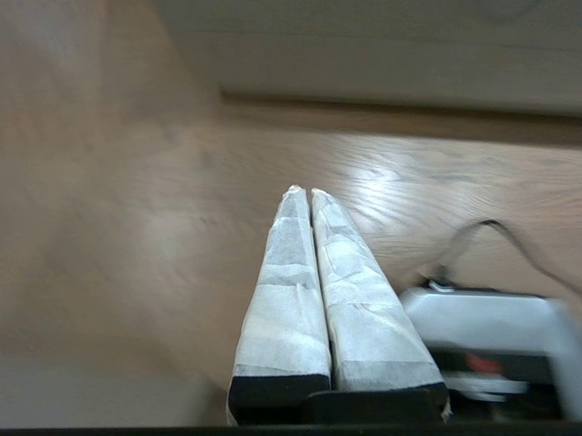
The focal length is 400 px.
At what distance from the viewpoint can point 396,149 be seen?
981 millimetres

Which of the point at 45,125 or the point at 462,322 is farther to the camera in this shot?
the point at 45,125

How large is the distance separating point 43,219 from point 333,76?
30.97 inches

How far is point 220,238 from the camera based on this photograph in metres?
0.964

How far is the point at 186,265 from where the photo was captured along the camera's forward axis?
96.0 cm

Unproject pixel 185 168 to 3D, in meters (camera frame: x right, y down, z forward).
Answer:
(-0.265, -0.122, 0.975)

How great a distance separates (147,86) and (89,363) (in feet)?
2.311

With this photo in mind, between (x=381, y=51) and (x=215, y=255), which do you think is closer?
(x=381, y=51)

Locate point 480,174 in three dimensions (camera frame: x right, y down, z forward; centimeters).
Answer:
(45.6, -10.4, 97.8)

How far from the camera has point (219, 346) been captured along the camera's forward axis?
3.085 ft

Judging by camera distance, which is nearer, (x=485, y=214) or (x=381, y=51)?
(x=381, y=51)

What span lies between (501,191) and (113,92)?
0.990 metres

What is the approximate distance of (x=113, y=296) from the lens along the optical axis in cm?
95.5

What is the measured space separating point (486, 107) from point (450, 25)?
370 millimetres

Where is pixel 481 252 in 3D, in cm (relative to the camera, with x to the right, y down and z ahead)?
(45.5, 8.3, 96.8)

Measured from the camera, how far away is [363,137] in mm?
982

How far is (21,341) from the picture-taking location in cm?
94.4

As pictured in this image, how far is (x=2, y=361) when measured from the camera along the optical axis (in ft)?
3.064

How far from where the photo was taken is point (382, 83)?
846 mm

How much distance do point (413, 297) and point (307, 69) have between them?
0.488 m

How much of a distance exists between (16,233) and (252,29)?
789mm
